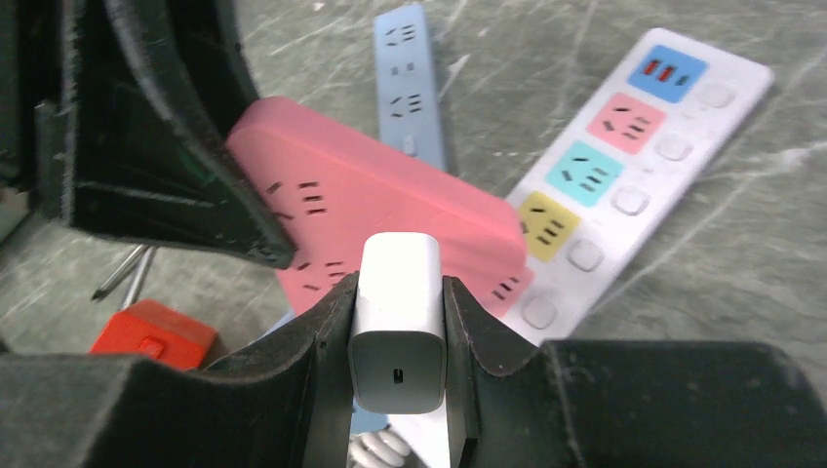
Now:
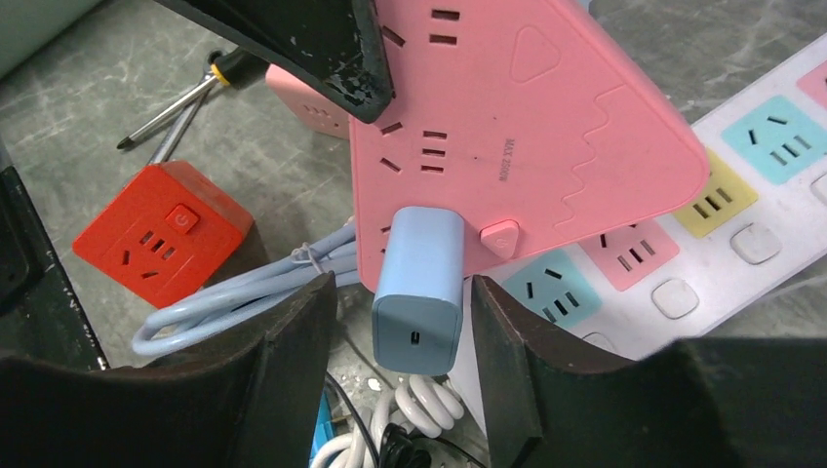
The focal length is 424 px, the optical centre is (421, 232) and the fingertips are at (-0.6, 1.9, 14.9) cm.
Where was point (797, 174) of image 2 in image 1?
[602, 195]
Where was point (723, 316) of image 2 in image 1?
[576, 317]
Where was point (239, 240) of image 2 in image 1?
[203, 353]
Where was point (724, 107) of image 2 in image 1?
[543, 158]
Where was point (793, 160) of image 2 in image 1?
[597, 186]
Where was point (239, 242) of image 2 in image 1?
[203, 355]
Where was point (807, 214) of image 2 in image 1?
[614, 224]
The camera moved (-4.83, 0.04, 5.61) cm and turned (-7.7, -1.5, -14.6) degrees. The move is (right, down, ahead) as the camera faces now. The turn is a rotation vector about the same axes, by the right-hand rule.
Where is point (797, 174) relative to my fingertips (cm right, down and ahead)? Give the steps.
In image 1: (602, 195)
Lens distortion: small
Without the rotation = (602, 195) rotated by (7.7, 1.5, 14.6) degrees = (629, 186)
Disparity in x = 629 − 797 = -168 px
Pixels from centre = 629 − 421 = 208 px
Depth = (focal length × move right − pixels from centre × move ahead) / disparity = (424 × (-4.83) − 208 × 5.61) / (-168) = (-2047.92 − 1166.88) / (-168) = -3214.8 / (-168) = 19.1 cm
Right of the camera ≈ 17.2 cm
Down from the camera ≈ -2.7 cm
From the fingertips = (right, down, depth) − fingertips = (17.2, -2.7, 19.1) − (-0.6, 1.9, 14.9) = (17.8, -4.6, 4.2) cm
Between the fingers? no
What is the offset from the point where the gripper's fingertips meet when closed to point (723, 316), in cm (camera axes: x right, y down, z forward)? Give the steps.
In image 1: (576, 317)
Lens distortion: small
Without the rotation = (576, 317) rotated by (7.7, 1.5, 14.6) degrees = (566, 297)
Disparity in x = 566 − 723 = -157 px
Pixels from centre = 566 − 421 = 145 px
Depth = (focal length × move right − pixels from centre × move ahead) / disparity = (424 × (-4.83) − 145 × 5.61) / (-157) = (-2047.92 − 813.45) / (-157) = -2861.37 / (-157) = 18.2 cm
Right of the camera ≈ 13.1 cm
Down from the camera ≈ 3.7 cm
From the fingertips = (right, down, depth) − fingertips = (13.1, 3.7, 18.2) − (-0.6, 1.9, 14.9) = (13.7, 1.8, 3.3) cm
Between the fingers? no
